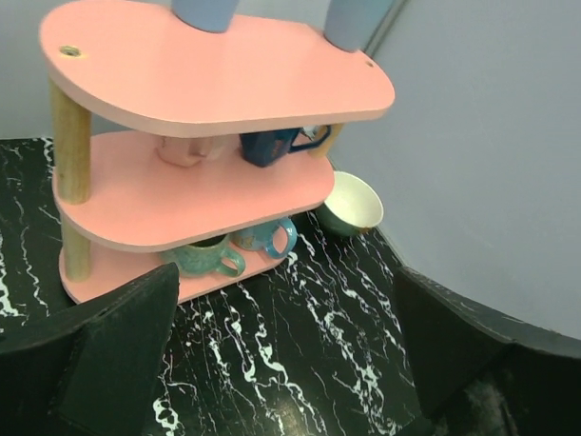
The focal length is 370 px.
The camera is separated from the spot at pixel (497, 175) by 71.1 cm.
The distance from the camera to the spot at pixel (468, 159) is 74.9 cm.
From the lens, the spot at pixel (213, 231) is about 44.1 cm away.
